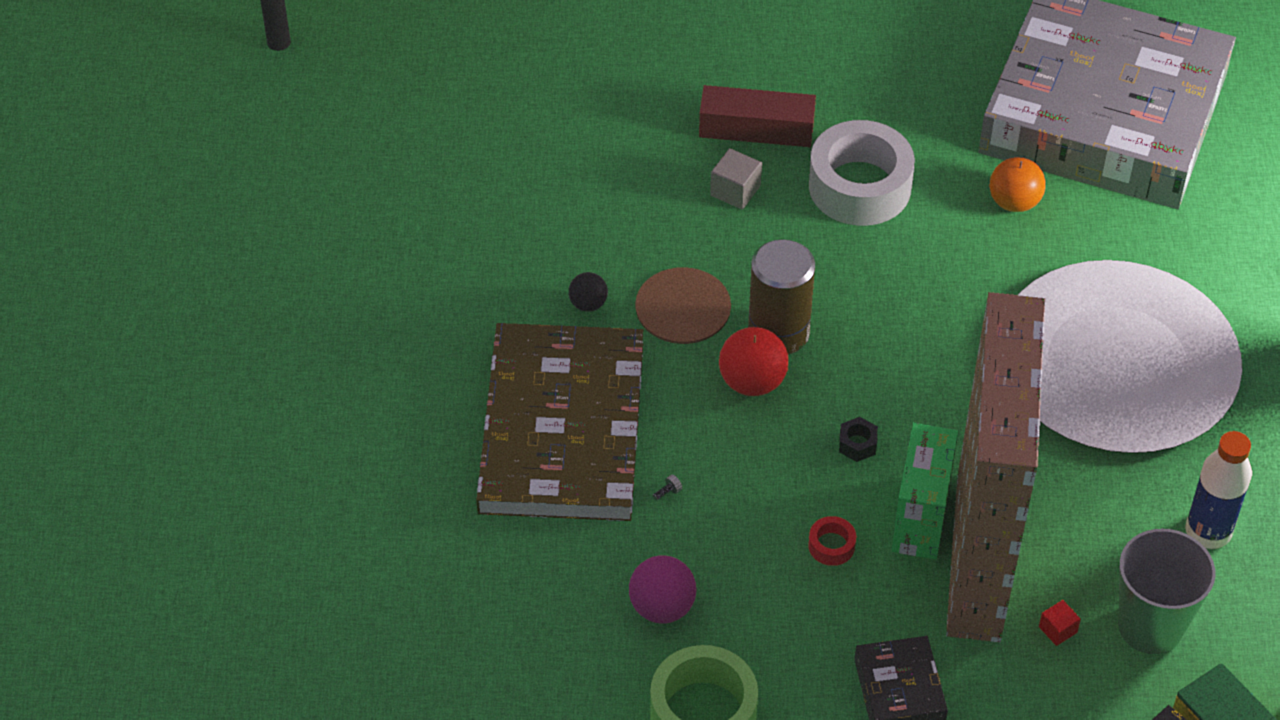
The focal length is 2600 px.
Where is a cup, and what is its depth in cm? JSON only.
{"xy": [1161, 588], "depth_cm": 257.6}
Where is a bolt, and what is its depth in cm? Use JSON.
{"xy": [669, 487], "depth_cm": 266.3}
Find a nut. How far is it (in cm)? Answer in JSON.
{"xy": [858, 430], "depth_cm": 271.2}
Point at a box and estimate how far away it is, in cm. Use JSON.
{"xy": [996, 466], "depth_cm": 233.5}
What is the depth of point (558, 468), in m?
2.662
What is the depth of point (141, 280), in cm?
284.7
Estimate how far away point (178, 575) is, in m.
2.613
